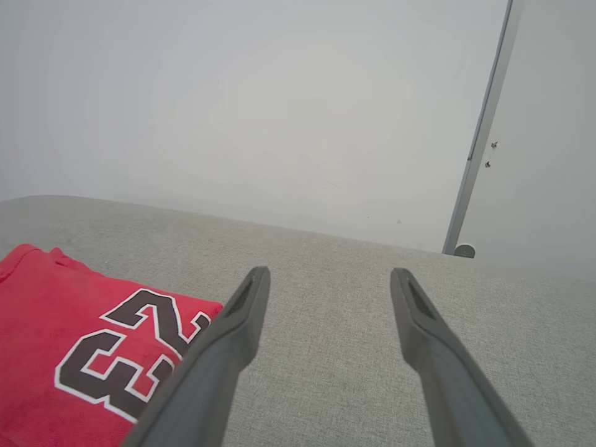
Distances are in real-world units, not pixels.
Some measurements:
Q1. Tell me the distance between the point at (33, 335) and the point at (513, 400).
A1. ~35.4 cm

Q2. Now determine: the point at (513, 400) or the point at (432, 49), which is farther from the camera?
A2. the point at (432, 49)

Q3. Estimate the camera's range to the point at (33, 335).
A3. ~23.1 cm

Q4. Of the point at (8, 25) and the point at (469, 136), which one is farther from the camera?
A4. the point at (8, 25)

